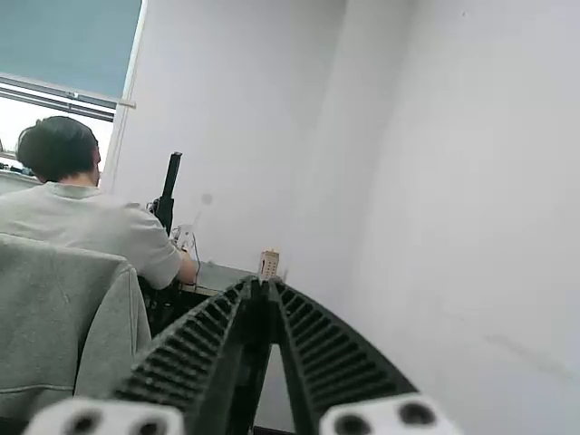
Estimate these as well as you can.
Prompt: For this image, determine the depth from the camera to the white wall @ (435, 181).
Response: 1.13m.

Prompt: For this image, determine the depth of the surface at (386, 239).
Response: 1.32m.

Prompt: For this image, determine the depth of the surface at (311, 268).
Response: 1.92m.

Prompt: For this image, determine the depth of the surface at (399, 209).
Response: 1.29m.

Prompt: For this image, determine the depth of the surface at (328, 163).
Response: 2.04m.

